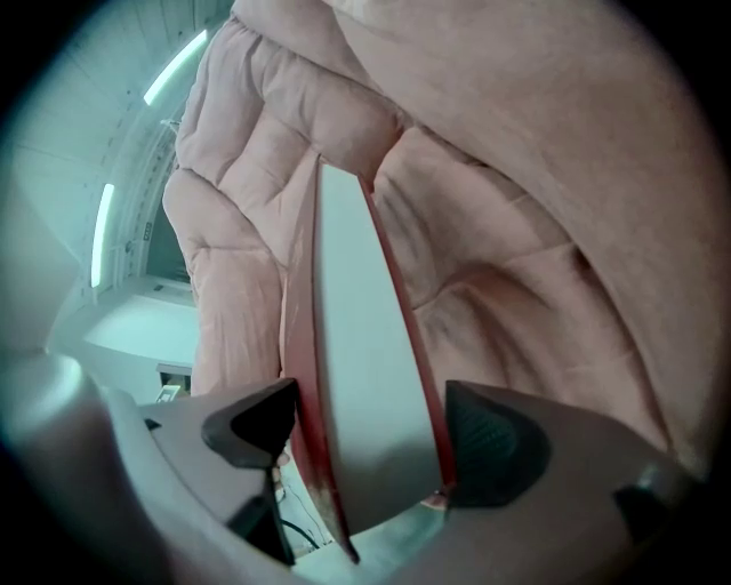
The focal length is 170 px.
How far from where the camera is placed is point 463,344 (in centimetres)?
10.9

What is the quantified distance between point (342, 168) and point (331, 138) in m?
0.046

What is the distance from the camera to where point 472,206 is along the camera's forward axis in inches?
3.84

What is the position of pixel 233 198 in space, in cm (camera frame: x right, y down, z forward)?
(-29.9, -22.0, 29.8)

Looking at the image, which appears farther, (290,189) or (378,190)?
(290,189)

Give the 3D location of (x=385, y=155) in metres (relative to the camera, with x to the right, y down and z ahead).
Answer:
(0.024, -0.186, 0.191)

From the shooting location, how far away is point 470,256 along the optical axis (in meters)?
0.106

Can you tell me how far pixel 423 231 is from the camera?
0.478 feet

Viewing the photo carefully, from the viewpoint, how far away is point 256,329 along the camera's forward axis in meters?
0.262

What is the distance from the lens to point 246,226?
0.326 meters

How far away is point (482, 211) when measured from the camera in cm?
9.1

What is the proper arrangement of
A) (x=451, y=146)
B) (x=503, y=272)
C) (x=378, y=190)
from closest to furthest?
1. (x=503, y=272)
2. (x=451, y=146)
3. (x=378, y=190)

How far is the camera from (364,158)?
198mm

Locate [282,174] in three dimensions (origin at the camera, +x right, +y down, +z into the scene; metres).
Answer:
(-0.162, -0.233, 0.269)

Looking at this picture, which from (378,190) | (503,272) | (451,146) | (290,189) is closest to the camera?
(503,272)

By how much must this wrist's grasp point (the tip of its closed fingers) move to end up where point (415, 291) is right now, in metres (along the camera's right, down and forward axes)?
(0.056, -0.057, 0.064)

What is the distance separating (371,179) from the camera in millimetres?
224

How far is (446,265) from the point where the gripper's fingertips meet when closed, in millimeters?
108

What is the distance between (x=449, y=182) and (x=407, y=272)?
3.59 inches

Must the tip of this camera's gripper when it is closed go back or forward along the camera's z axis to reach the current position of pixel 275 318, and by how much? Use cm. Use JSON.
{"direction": "forward", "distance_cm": 18.8}

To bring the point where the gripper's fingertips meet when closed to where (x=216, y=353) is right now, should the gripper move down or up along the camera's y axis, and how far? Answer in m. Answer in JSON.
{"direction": "down", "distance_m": 0.039}

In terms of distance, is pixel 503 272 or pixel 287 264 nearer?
pixel 503 272

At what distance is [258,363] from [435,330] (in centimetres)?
26.9

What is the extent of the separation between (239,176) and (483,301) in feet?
1.502

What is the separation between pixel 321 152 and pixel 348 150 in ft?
0.174

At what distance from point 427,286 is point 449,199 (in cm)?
7.8

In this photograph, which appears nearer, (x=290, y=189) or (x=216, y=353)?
(x=216, y=353)
